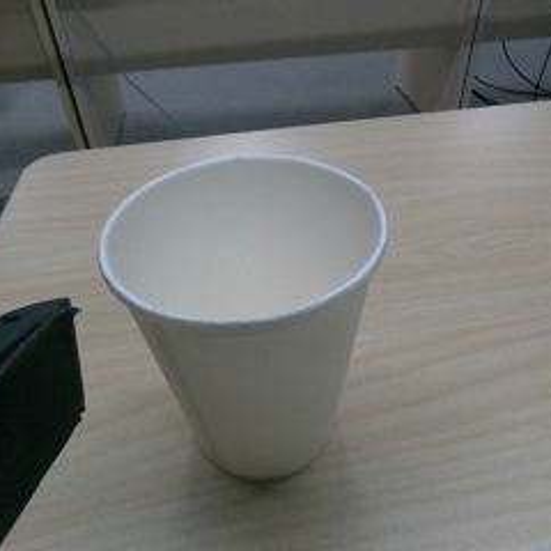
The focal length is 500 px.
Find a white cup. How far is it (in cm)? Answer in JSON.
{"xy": [244, 244], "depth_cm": 17.4}
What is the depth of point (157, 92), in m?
2.154
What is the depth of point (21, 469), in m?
0.071
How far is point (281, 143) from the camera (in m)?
0.362
